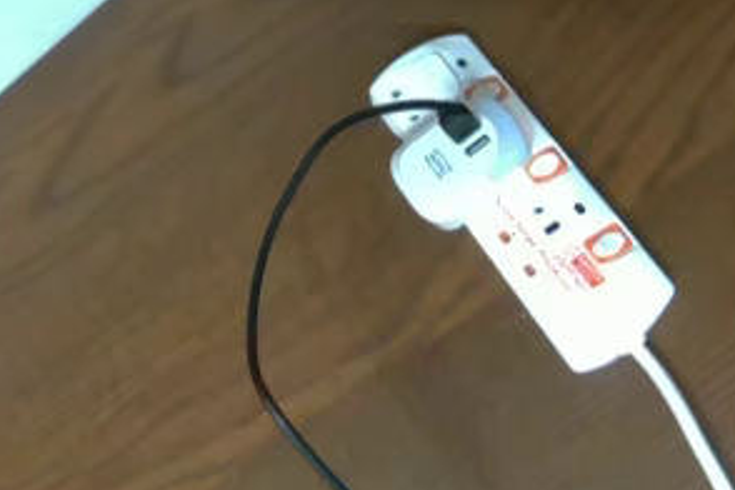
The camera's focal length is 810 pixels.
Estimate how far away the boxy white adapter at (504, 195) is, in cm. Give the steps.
True size ~ 24.5 cm
Edges: (392, 66), (692, 411)
Apparent size = sqrt((692 - 392)**2 + (411 - 66)**2) = 457 px
Depth = focal length * true size / apparent size = 810 * 24.5 / 457 = 43.4 cm
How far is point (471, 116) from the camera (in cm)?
41.1
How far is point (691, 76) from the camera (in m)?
0.437
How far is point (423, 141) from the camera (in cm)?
42.3
